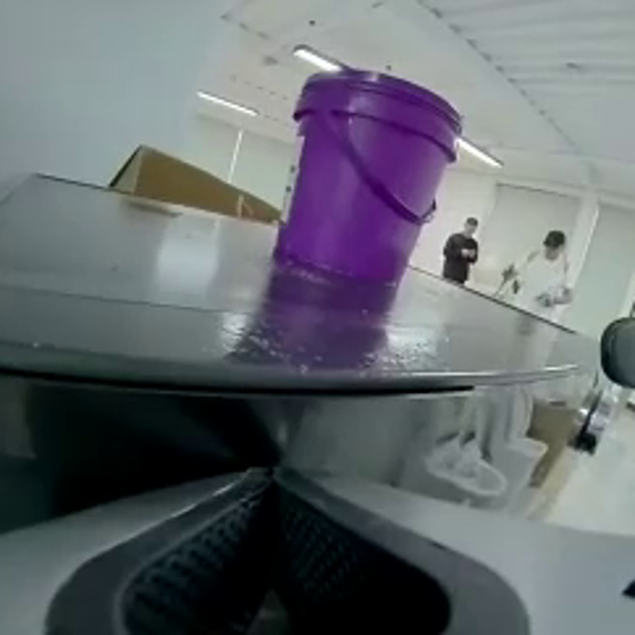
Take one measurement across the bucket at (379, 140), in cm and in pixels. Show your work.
Physical size: about 12.8 cm
Edges: (299, 159), (434, 192)
Size in the image = sqrt((434 - 299)^2 + (192 - 159)^2) = 139 px
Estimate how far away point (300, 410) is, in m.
0.111
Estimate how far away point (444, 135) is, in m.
0.325
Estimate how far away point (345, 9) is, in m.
2.785
